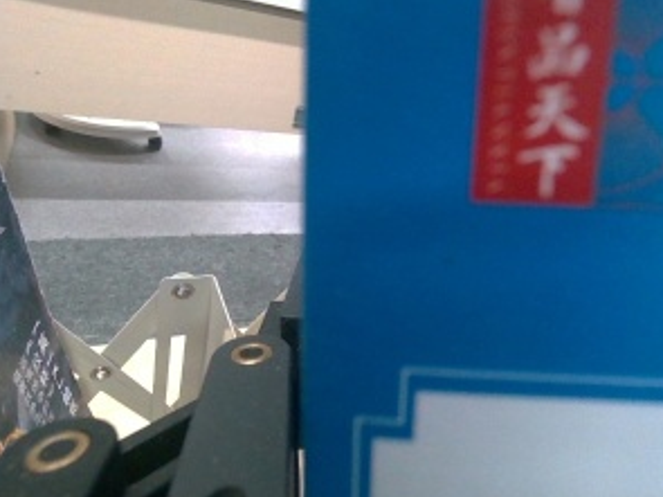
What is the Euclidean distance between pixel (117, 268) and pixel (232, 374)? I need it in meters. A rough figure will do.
~1.40 m
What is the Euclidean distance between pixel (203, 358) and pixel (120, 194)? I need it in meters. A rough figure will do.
~1.54 m
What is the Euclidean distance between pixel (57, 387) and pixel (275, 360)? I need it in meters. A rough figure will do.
~0.17 m
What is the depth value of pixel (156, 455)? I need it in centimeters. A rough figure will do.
~8 cm
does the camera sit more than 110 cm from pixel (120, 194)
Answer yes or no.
Yes
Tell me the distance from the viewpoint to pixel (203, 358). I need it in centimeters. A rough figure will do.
~25 cm
